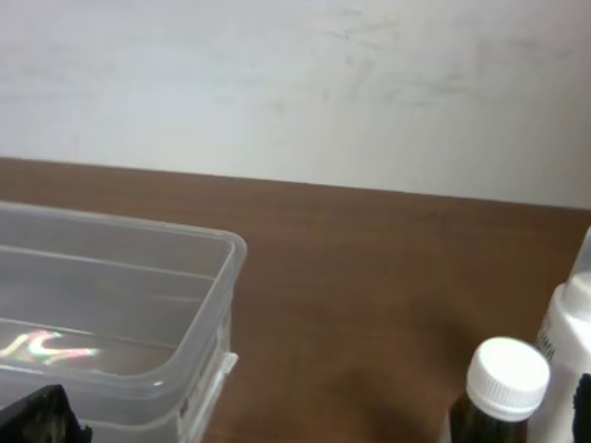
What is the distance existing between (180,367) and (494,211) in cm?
47.6

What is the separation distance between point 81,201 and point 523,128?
52.1cm

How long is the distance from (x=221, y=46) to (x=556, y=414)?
1.623 ft

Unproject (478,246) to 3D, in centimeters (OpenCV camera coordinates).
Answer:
(19.3, 2.6, 50.4)

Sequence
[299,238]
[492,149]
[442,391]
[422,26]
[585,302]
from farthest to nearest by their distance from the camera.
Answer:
1. [492,149]
2. [422,26]
3. [299,238]
4. [442,391]
5. [585,302]

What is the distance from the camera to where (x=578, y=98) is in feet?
1.791

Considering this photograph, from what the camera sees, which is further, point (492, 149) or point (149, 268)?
point (492, 149)

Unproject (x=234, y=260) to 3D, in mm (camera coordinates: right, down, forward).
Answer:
(-36, 23, 284)

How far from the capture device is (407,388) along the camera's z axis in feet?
1.060

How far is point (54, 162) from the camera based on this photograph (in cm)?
64.7

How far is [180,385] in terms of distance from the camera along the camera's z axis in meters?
0.213

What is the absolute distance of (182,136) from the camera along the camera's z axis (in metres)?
0.623

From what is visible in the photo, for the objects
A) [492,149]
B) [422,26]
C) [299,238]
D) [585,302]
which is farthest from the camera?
[492,149]

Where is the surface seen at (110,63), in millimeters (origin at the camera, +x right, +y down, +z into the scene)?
(-224, -192, 593)

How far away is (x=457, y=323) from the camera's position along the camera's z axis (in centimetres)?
38.8

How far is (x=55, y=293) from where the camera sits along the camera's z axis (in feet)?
1.135

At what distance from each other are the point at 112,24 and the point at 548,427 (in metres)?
0.585

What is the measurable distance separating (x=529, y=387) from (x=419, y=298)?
0.234 meters

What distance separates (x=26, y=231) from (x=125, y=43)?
1.098ft

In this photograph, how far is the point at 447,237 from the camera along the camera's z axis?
51.7cm

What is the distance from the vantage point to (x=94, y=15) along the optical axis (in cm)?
57.0

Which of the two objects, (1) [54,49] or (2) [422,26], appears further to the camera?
(1) [54,49]

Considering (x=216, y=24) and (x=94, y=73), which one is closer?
(x=216, y=24)
